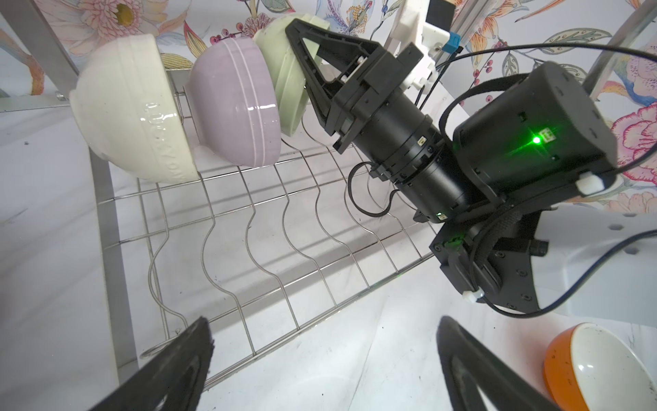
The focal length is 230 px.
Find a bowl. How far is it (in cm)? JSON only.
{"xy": [126, 116], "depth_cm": 15.6}
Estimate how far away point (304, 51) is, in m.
0.19
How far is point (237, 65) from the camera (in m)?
0.18
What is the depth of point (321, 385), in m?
0.21
